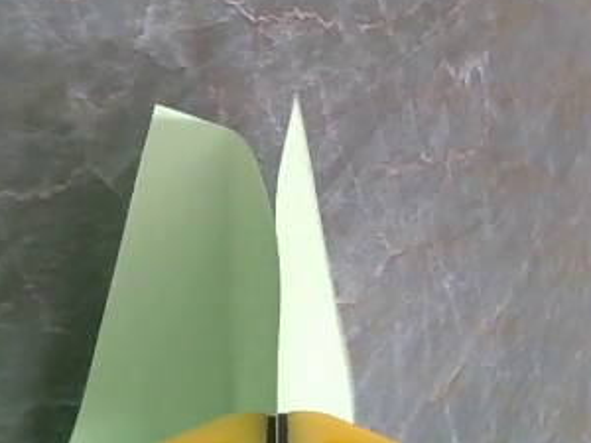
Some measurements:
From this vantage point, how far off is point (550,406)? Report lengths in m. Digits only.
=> 0.346
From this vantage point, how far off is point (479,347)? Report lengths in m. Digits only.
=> 0.273
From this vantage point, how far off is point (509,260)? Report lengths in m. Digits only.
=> 0.292
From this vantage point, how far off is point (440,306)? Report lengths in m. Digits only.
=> 0.244
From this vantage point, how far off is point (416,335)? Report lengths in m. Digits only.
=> 0.232
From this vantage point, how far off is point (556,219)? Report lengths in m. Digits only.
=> 0.337
